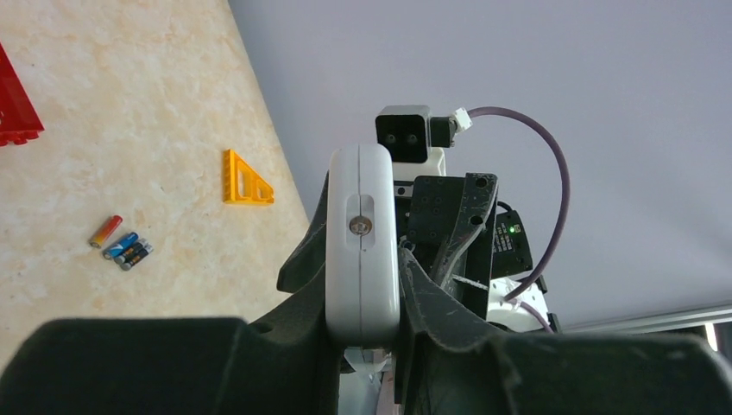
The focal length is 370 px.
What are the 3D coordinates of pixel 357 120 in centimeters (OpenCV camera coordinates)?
(-3.3, -19.9, 85.7)

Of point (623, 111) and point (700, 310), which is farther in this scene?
point (700, 310)

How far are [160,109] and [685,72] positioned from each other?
91.6cm

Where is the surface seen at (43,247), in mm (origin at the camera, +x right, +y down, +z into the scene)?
(-309, 38, 346)

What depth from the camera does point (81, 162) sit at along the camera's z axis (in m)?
0.401

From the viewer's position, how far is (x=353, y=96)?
845mm

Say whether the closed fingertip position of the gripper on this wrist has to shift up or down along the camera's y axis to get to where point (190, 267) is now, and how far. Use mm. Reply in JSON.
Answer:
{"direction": "down", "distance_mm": 62}

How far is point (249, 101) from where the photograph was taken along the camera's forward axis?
763 mm

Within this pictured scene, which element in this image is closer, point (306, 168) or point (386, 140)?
point (386, 140)

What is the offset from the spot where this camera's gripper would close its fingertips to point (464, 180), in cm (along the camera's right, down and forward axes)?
(6.7, -3.9, 12.1)

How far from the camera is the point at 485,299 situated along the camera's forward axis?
0.241 m

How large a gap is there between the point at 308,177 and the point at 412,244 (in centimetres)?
67.6

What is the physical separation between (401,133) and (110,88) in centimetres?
39.6

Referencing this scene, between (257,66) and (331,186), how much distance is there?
883 mm

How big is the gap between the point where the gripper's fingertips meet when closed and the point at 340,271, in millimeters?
65

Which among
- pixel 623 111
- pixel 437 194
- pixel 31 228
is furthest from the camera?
pixel 623 111

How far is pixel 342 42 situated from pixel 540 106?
1.463 ft

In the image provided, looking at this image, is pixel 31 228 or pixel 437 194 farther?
pixel 31 228

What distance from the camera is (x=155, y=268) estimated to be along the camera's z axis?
45.5cm

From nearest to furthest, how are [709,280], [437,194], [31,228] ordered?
1. [437,194]
2. [31,228]
3. [709,280]

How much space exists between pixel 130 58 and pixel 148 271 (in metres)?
0.293

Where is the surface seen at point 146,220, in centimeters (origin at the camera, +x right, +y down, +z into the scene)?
(-28.0, 1.6, 46.0)

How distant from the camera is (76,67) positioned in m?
0.423

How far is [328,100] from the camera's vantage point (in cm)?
86.0

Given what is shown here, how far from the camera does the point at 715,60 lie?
68.0 cm

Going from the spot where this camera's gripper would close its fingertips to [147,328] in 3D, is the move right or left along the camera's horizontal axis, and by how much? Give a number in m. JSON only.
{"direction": "left", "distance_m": 0.021}

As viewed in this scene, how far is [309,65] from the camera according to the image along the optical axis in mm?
848
